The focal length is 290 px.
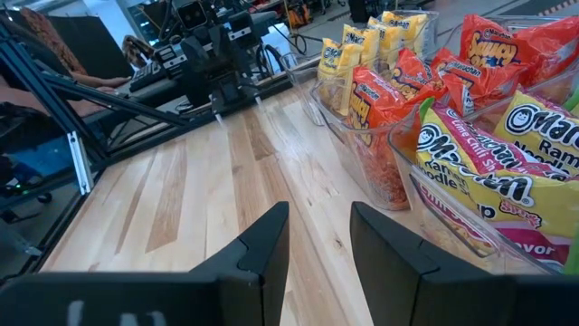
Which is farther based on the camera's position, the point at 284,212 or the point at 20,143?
the point at 20,143

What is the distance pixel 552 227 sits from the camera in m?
0.138

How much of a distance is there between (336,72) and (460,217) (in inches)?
14.94

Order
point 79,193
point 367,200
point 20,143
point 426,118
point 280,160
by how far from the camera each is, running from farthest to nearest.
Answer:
1. point 20,143
2. point 79,193
3. point 280,160
4. point 367,200
5. point 426,118

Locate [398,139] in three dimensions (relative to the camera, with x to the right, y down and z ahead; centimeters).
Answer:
(9.6, -2.3, 26.6)

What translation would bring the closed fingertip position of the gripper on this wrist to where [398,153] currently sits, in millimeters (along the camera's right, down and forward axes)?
(72, -28, 120)

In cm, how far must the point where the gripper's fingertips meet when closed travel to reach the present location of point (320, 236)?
20.7

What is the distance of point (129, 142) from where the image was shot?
28.42 inches

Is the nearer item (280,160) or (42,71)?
(280,160)

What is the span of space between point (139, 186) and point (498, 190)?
551 millimetres

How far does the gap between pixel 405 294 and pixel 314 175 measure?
0.334 meters

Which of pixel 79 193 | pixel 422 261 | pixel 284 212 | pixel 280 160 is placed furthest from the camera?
pixel 79 193

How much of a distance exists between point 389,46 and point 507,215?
0.401m

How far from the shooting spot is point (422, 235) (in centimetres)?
26.6

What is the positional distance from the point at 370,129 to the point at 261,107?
44.0cm

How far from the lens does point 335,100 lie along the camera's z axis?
52.1 centimetres

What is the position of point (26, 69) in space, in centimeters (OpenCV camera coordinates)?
(-54.4, -19.5, 58.7)

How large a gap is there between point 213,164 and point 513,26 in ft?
1.514

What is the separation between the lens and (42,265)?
42.6 cm

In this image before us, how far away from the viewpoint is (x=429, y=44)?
19.77 inches

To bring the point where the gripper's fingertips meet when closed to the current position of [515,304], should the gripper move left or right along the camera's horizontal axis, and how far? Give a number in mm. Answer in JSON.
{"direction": "right", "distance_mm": 18}

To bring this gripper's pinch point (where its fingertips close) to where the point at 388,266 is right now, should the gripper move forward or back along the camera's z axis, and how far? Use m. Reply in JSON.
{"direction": "back", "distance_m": 0.035}

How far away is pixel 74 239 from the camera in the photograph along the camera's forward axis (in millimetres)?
456

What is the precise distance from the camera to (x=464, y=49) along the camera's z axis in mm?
383

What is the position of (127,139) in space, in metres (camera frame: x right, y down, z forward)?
(-0.433, -0.068, 0.753)

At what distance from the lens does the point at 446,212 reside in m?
0.193

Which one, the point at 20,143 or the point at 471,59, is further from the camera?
the point at 20,143
